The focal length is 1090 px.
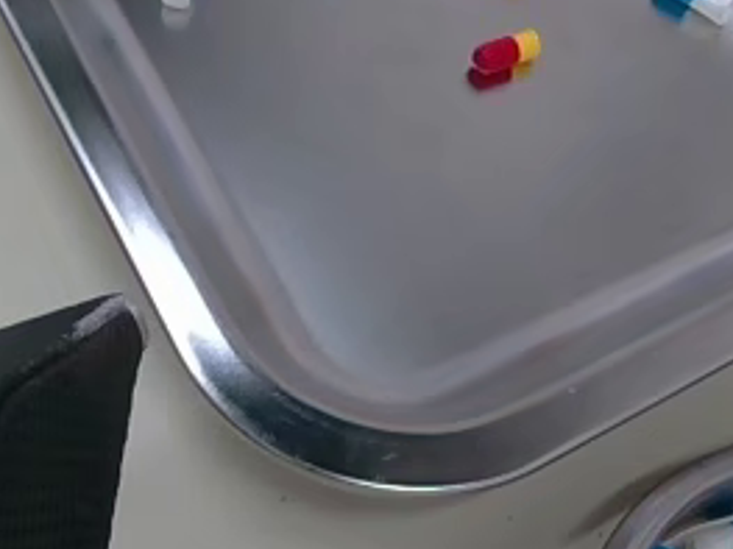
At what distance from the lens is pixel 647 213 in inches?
9.85

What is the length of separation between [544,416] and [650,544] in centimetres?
2.8

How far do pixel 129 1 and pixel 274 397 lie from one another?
11.8 cm

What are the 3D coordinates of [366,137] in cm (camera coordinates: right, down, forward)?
(0.0, -3.1, 24.9)

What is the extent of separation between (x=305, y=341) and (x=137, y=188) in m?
0.045

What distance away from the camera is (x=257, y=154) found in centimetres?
24.3

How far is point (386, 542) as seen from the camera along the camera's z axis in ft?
0.660

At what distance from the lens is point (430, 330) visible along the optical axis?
226 millimetres

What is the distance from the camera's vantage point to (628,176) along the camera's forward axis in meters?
0.255

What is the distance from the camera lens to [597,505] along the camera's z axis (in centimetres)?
21.0

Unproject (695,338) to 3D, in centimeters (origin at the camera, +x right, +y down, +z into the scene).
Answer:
(6.3, 1.2, 20.4)

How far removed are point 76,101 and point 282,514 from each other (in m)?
0.088

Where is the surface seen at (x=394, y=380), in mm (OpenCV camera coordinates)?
(6, 21, 219)

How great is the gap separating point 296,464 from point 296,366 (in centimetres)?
3.5

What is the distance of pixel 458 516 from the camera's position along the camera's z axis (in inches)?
8.09

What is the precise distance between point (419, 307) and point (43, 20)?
0.096 meters

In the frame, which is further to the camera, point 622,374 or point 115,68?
point 115,68

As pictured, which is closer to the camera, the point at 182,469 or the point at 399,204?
the point at 182,469

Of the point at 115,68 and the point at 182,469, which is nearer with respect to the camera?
the point at 182,469

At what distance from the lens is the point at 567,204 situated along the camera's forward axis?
248 mm

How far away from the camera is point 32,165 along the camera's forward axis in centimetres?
23.4
